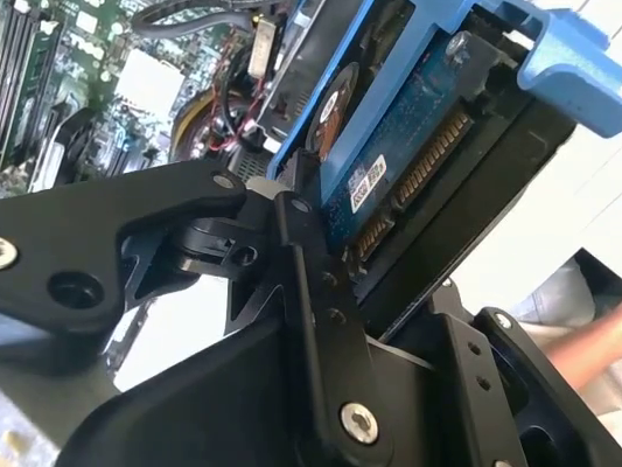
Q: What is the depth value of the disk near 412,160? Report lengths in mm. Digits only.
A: 106
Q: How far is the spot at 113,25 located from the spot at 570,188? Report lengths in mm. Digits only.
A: 426
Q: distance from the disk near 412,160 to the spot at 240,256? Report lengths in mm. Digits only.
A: 46
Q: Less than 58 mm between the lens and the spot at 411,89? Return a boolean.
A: false
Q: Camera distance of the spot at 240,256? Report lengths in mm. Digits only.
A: 109
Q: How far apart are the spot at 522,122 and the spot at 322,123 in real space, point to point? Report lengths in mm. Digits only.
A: 90
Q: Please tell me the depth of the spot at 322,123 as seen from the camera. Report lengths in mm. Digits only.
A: 167
